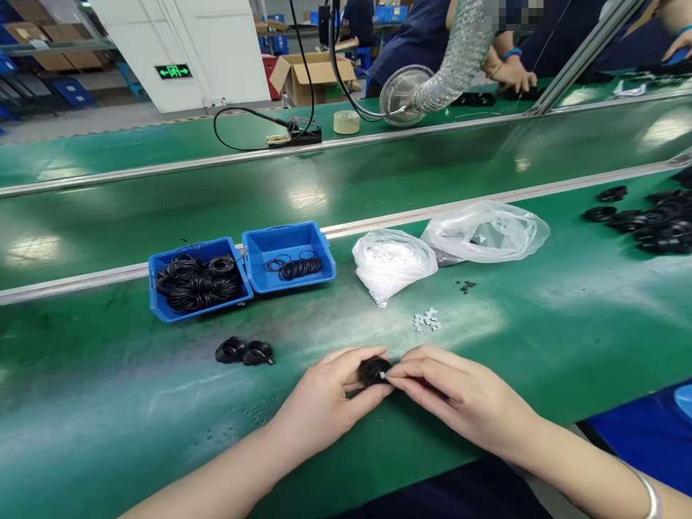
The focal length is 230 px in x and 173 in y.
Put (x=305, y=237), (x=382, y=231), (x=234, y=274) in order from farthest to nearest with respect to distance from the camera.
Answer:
(x=305, y=237)
(x=382, y=231)
(x=234, y=274)

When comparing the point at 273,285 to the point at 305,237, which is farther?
the point at 305,237

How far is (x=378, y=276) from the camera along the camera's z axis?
0.337 meters

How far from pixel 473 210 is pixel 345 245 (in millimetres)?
207

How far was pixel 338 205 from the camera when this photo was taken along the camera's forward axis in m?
0.797

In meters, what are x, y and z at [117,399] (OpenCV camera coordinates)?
(-0.270, 0.219, 0.240)

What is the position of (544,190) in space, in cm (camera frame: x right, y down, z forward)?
(43.3, -20.3, 55.9)

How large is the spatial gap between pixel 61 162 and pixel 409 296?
106.4 cm

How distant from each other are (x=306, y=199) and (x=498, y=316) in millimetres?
632

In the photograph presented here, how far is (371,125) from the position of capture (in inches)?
29.42

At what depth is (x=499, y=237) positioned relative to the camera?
420 mm

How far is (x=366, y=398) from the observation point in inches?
8.82

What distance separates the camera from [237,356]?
27.7 centimetres

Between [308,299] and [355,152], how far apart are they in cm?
65.1

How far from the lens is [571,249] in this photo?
46.0 centimetres

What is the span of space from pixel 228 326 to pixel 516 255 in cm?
44.0

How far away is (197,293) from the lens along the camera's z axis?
0.924 feet

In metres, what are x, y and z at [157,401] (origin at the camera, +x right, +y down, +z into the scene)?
(-0.220, 0.220, 0.242)

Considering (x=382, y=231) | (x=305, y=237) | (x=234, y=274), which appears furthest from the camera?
(x=305, y=237)

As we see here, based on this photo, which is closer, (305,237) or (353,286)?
(353,286)

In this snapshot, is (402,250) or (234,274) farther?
(402,250)

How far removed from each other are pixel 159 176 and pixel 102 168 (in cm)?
20.6

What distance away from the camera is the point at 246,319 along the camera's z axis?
0.315 meters
